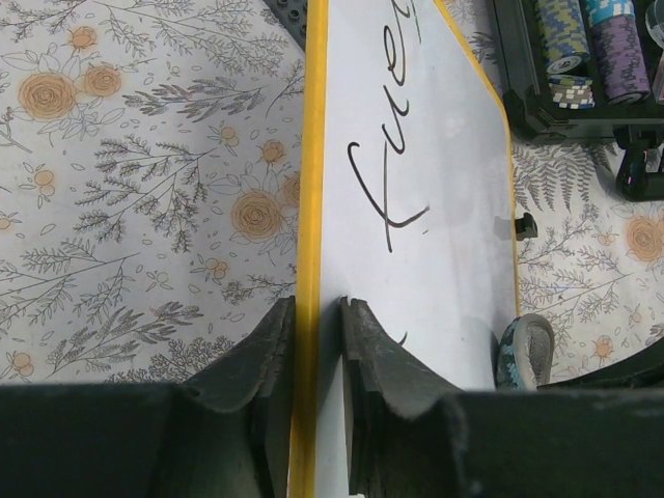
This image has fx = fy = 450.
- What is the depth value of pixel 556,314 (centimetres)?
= 39.0
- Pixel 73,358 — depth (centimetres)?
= 30.5
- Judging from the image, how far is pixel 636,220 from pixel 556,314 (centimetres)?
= 13.4
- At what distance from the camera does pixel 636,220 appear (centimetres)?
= 42.7
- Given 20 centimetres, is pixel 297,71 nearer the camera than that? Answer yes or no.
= No
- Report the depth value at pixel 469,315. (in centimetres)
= 26.3
